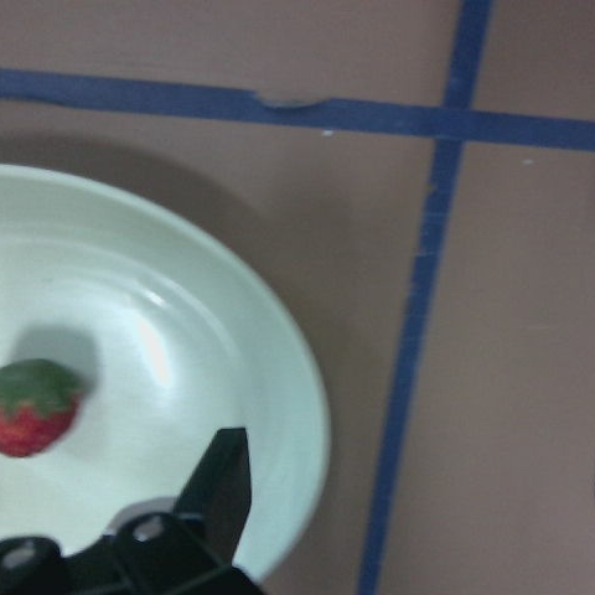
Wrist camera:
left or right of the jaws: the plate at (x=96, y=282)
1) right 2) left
2)
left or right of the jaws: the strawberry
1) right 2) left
2)
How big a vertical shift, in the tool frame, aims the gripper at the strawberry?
2 millimeters up
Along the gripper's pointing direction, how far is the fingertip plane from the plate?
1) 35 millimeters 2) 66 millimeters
1)
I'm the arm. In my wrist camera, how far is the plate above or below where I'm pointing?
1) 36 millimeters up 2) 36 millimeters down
1)
